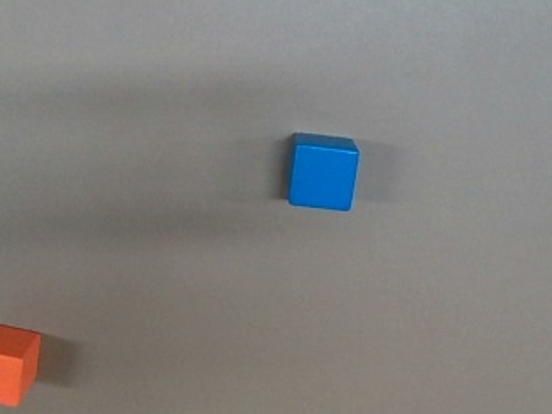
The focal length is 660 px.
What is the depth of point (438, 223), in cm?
56.7
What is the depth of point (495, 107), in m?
0.537
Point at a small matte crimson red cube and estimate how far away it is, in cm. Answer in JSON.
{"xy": [4, 355], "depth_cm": 56.3}
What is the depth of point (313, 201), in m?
0.517
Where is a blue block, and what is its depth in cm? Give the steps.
Pixel: (323, 161)
Edge pixels: (320, 206), (328, 136)
Size in the image = sqrt((328 - 320)^2 + (206 - 136)^2) = 70 px
True size ≈ 5.6 cm
Distance from the camera = focal length * true size / size in the image = 660 * 5.6 / 70 = 52.8 cm
